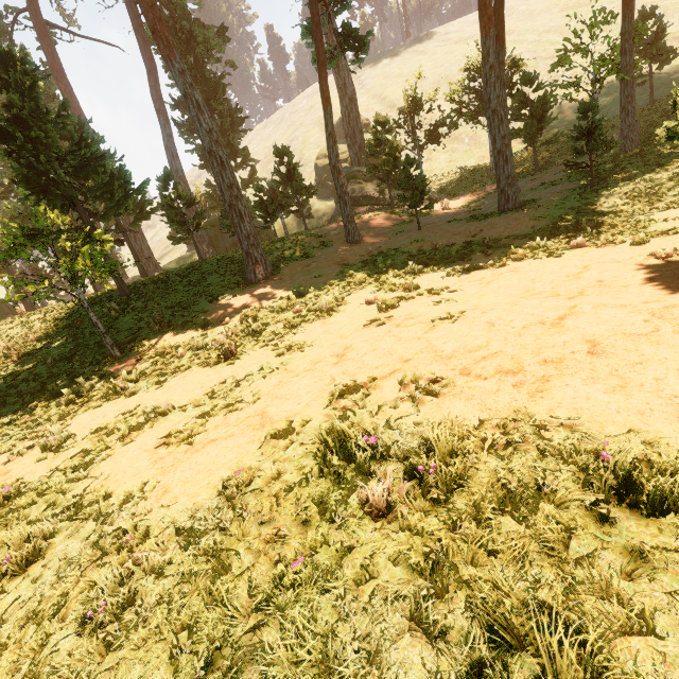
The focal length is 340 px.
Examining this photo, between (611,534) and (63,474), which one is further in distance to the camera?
(63,474)

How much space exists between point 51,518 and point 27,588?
1237mm

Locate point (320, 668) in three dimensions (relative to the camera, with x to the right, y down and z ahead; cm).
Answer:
(-11, 190, 196)

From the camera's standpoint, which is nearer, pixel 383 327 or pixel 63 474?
pixel 63 474

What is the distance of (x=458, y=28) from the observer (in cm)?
6519

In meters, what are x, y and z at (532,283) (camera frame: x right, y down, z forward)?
(5.06, -1.46, 8.92)

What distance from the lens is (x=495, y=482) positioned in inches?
112

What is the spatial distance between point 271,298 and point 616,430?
12.1m

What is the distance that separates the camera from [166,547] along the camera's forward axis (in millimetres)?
3379

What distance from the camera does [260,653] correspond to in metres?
2.11

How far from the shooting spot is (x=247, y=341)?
10.3 metres

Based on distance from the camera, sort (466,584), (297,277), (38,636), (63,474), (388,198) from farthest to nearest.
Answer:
(388,198), (297,277), (63,474), (38,636), (466,584)

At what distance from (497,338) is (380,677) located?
4.64m

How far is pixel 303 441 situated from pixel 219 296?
1243 cm

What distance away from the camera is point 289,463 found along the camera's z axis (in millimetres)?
4035

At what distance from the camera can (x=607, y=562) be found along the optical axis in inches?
81.4

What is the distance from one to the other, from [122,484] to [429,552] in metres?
4.58

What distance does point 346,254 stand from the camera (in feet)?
54.7

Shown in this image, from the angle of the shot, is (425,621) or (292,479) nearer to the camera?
(425,621)

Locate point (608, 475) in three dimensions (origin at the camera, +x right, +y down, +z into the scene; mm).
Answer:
(1917, 972, 2420)

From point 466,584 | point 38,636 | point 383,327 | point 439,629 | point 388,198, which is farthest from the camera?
point 388,198

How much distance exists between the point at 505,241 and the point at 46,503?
15851mm

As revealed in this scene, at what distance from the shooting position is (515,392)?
13.0 ft
